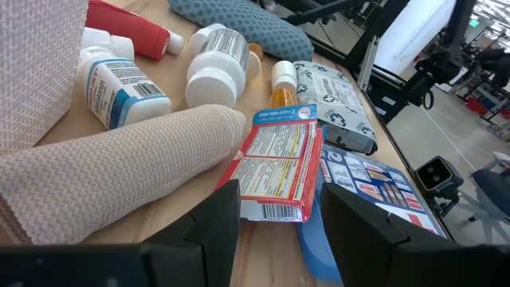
1. Is the white pill bottle at [126, 100] leftwards compared to the claw?
Yes.
2. If the gripper were to line up with the red tube at [108, 18], would it shift left or right?
left
3. which way in the cam pic up or down so the jaws face the white pill bottle at [126, 100]
up
4. Along the approach direction, how far must the gripper still advance to reach the white pill bottle at [126, 100]? [inches] No need to be exact. Just the number.
4
